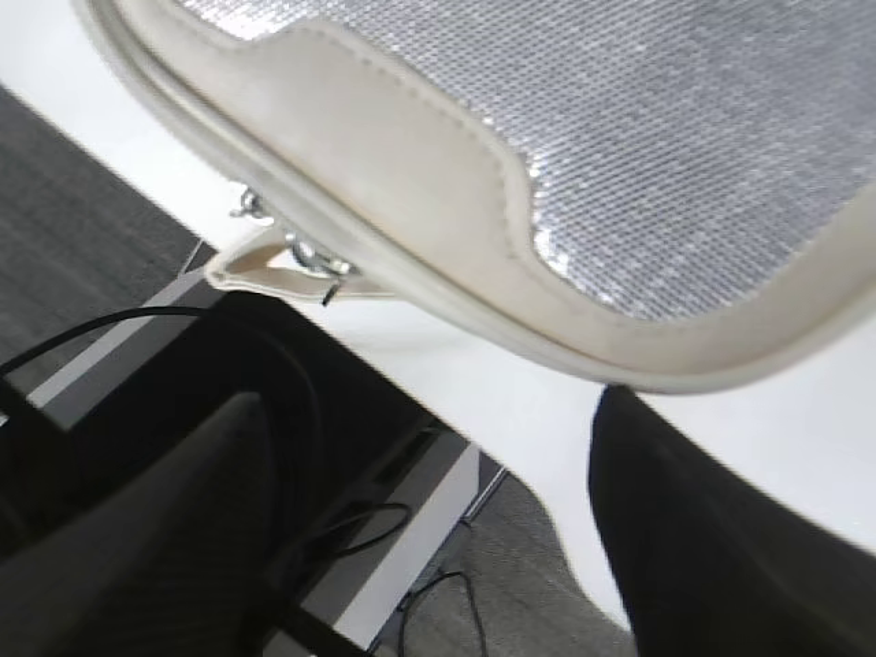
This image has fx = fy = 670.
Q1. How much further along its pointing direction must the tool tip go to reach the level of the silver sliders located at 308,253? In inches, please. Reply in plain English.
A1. 1.4 inches.

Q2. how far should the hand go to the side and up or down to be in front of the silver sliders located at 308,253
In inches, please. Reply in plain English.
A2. Go 1.0 inches to the left and 0.9 inches up.

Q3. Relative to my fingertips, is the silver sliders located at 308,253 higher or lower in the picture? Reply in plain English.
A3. The silver sliders located at 308,253 is higher in the picture.

